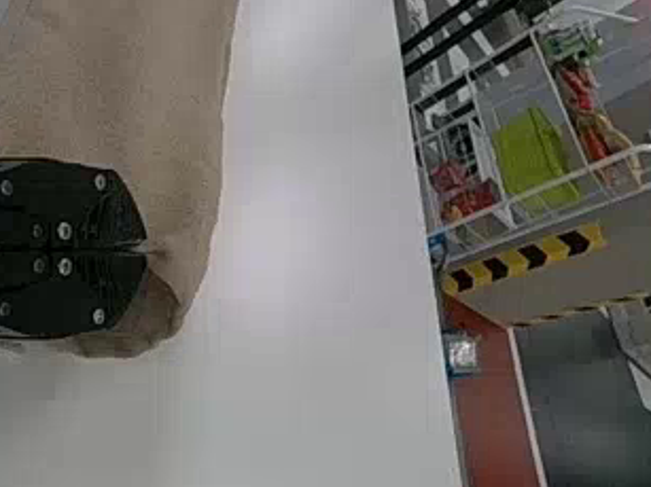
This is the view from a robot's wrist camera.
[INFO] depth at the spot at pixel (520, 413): 9.2 feet.
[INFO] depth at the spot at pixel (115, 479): 0.9 feet.
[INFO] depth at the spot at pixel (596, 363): 15.2 feet.
